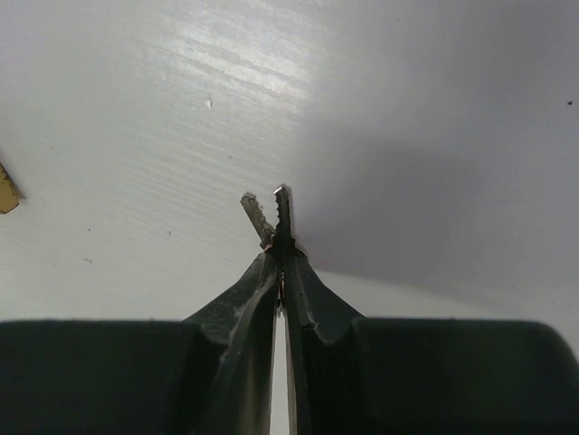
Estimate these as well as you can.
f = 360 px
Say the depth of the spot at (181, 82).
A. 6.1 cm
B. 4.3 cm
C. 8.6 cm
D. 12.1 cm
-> D. 12.1 cm
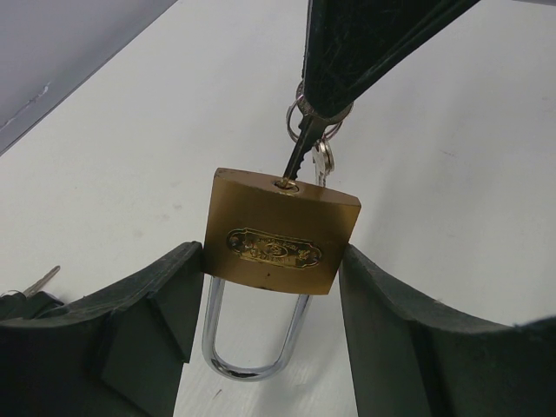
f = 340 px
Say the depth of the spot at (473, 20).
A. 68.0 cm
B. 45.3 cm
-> B. 45.3 cm
